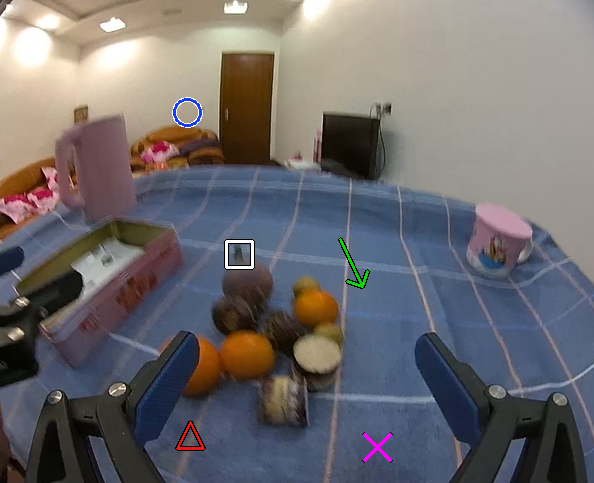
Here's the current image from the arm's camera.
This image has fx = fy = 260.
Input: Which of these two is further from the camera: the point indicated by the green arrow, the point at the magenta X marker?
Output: The point indicated by the green arrow
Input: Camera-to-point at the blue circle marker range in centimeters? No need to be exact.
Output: 363 centimeters
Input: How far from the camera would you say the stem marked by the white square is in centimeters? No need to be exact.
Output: 25 centimeters
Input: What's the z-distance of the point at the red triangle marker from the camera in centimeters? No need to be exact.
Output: 13 centimeters
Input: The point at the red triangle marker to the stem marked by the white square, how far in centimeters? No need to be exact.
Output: 17 centimeters
